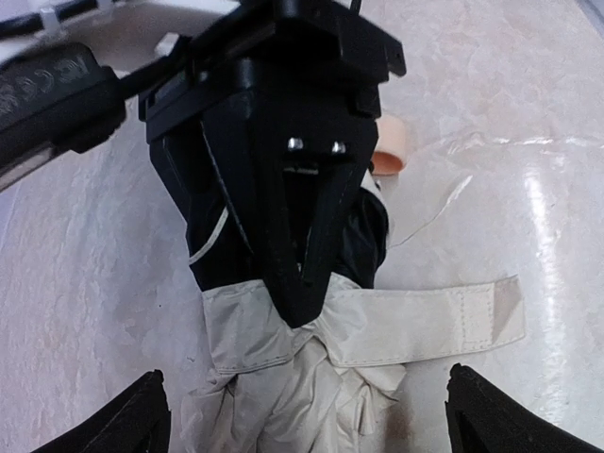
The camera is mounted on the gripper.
Which is at a greater distance from the camera, the spot at pixel (369, 232) or the spot at pixel (343, 27)?
[A] the spot at pixel (343, 27)
[B] the spot at pixel (369, 232)
[B] the spot at pixel (369, 232)
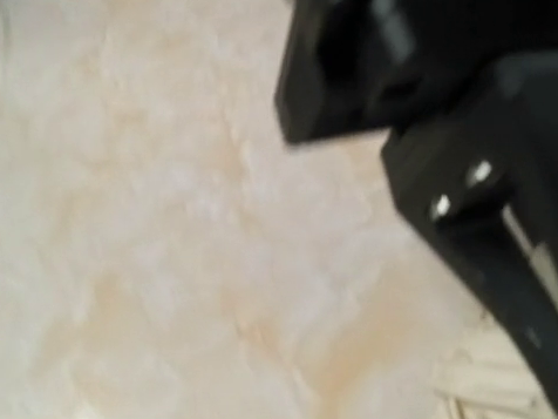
Which is at a greater distance from the camera, the spot at pixel (181, 139) or the spot at pixel (25, 335)?
[A] the spot at pixel (25, 335)
[B] the spot at pixel (181, 139)
[B] the spot at pixel (181, 139)
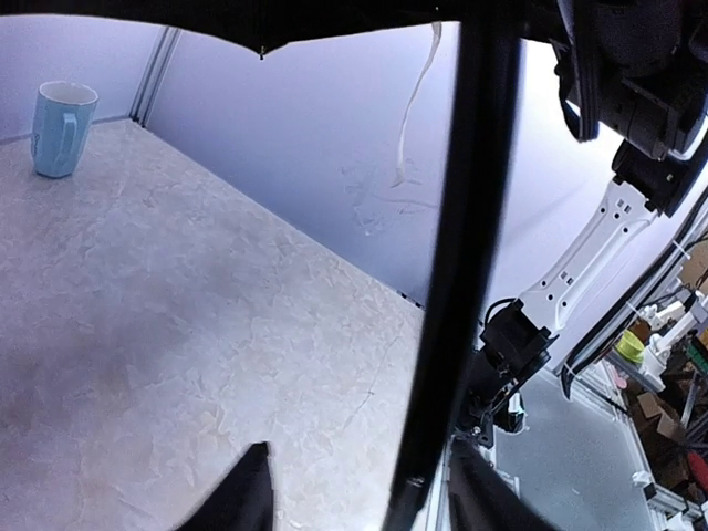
Which is at a greater distance from the camera, the spot at pixel (227, 351) or the spot at pixel (540, 147)?
[A] the spot at pixel (227, 351)
[B] the spot at pixel (540, 147)
[B] the spot at pixel (540, 147)
